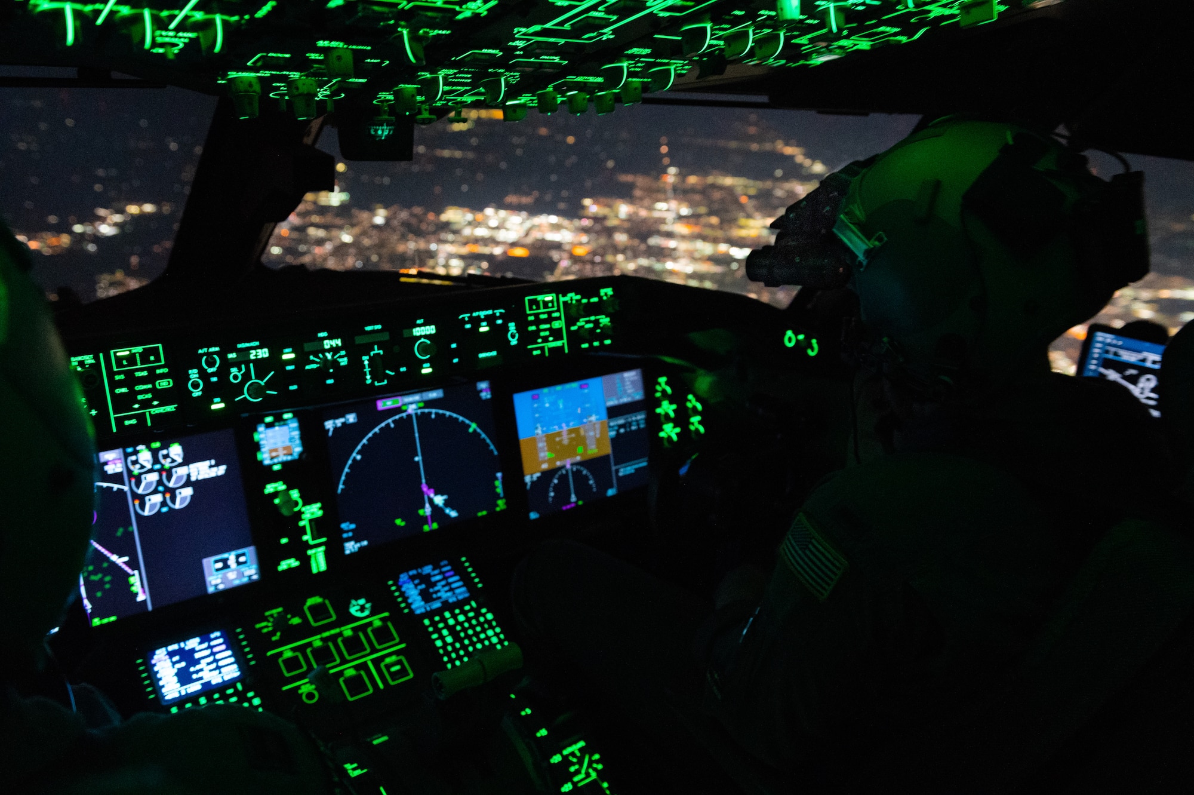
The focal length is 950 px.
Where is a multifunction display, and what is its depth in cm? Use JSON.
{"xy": [167, 525], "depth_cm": 133.9}
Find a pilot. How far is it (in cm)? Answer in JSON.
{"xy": [910, 481], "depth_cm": 82.1}
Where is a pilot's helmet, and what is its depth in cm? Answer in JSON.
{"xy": [965, 246], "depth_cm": 85.6}
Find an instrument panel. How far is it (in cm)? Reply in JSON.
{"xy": [372, 492], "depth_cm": 150.1}
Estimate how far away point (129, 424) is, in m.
1.255
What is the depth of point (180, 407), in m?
1.292
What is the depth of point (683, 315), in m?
1.697
